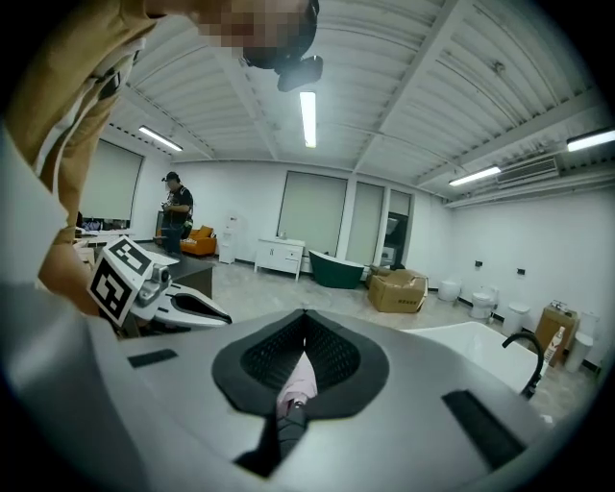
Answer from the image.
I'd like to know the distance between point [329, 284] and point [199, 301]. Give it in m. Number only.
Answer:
2.90
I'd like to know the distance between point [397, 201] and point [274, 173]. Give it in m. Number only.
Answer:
3.31
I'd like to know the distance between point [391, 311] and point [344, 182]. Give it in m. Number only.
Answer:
3.05
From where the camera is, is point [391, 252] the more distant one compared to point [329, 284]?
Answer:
Yes
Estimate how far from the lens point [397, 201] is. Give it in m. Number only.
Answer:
3.43
